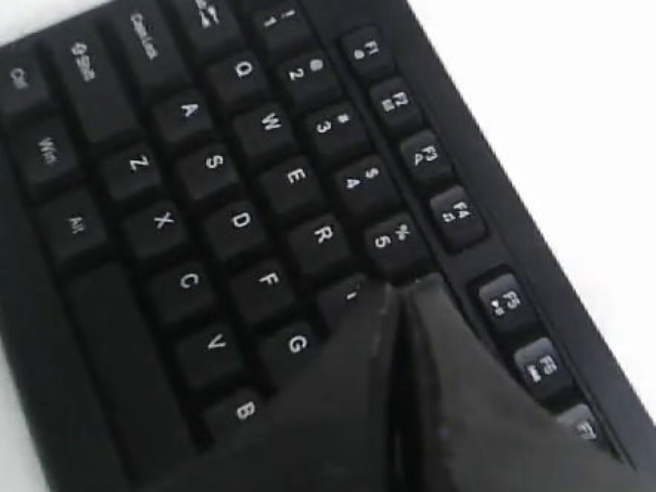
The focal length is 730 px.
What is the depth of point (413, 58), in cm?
21.9
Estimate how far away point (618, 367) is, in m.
0.194
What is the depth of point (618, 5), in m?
0.245
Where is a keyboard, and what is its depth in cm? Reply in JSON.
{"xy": [245, 140], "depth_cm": 20.8}
